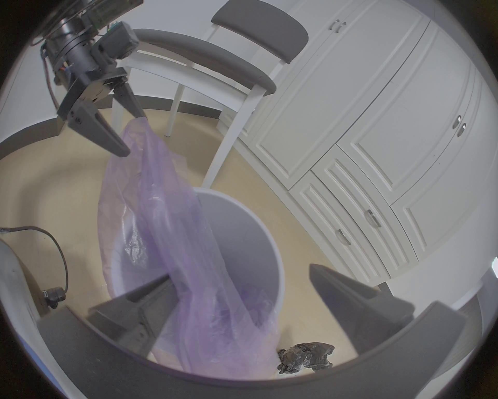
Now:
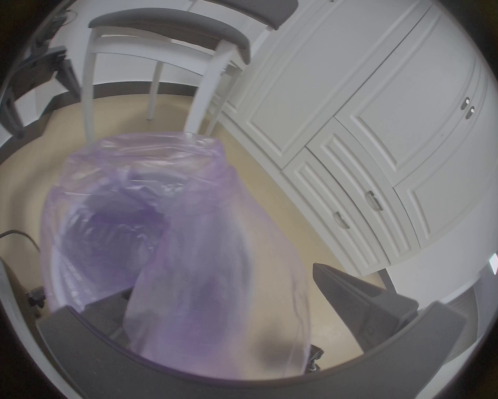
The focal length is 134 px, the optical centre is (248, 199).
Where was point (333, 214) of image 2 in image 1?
[335, 231]
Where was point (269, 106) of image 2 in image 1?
[278, 132]
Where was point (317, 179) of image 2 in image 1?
[320, 199]
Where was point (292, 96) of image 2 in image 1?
[299, 124]
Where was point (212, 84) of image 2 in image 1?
[244, 121]
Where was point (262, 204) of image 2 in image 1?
[271, 221]
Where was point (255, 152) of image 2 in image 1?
[263, 173]
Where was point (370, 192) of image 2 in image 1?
[369, 211]
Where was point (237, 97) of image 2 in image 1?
[248, 122]
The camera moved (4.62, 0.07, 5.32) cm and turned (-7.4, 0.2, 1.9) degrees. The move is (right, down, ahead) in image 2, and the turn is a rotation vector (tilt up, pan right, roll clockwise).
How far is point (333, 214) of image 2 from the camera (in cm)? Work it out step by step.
Same point in image 1: (335, 231)
Lens distortion: too large to triangulate
Depth: about 60.4 cm
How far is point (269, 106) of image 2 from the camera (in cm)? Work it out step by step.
Same point in image 1: (278, 132)
Lens distortion: too large to triangulate
Depth: about 60.5 cm
